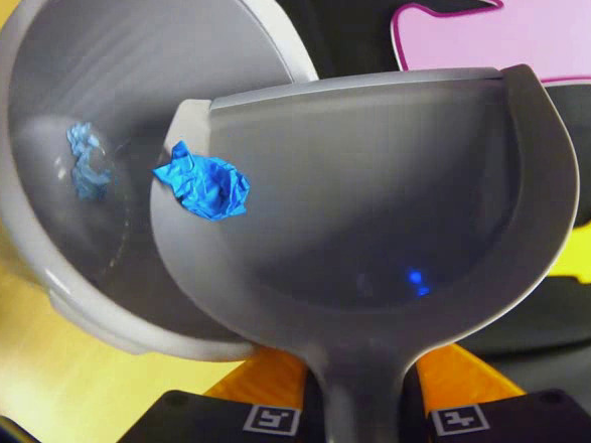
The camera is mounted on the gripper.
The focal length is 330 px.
Please estimate how far the surface at (x=575, y=258) lies from the surface at (x=364, y=17).
I get 42.2 cm.

How far back is the surface at (x=555, y=302) relative to the surface at (x=417, y=42), as seen by the camera?
That's about 12.2 cm.

does the surface at (x=575, y=258) exceed 50 cm in distance from the camera
nope

What's the camera's distance to the surface at (x=568, y=46)?
Roughly 17.4 cm from the viewpoint.

Is the surface at (x=364, y=17) set back farther from the camera than the surface at (x=329, y=72)?
nope

Estimate the distance that separates the surface at (x=576, y=240) and the surface at (x=329, y=72).
My estimate is 37.4 cm.

depth from camera for the surface at (x=576, y=240)
Somewhere near 28.6 cm.

